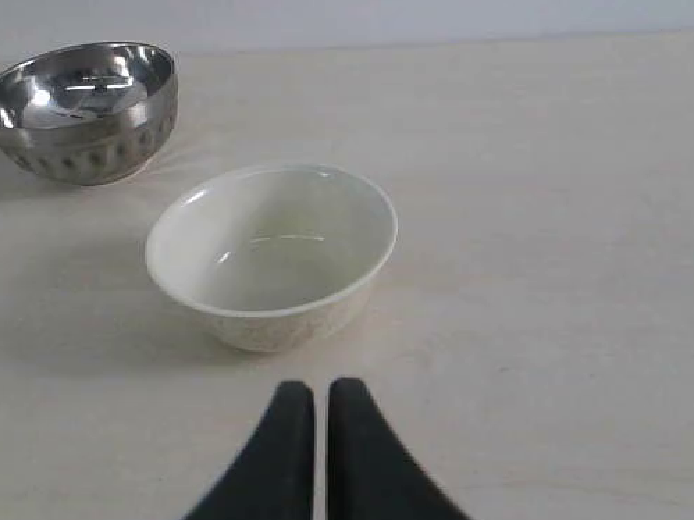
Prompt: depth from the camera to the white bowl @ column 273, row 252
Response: 41.0 cm

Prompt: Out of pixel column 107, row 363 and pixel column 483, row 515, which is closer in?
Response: pixel column 483, row 515

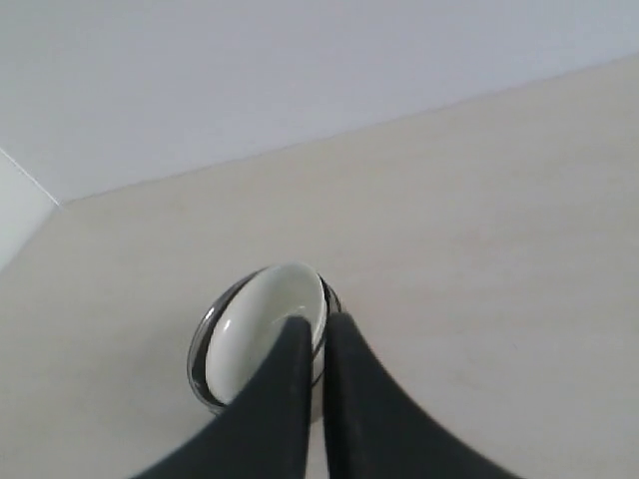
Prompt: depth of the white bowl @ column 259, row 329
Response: 46.2 cm

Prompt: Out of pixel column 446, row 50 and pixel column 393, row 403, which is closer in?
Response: pixel column 393, row 403

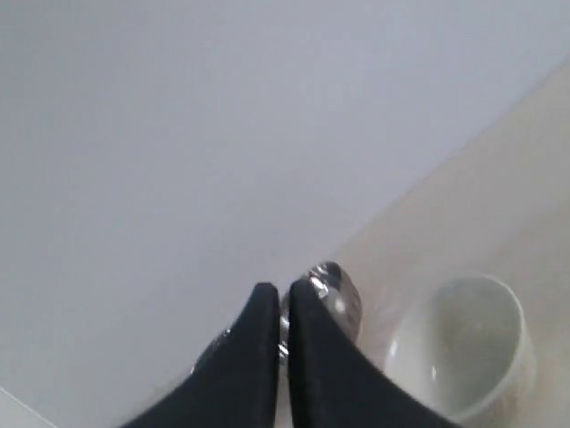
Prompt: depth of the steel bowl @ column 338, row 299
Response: 51.7 cm

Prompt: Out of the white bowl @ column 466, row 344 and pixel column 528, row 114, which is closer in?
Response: the white bowl @ column 466, row 344

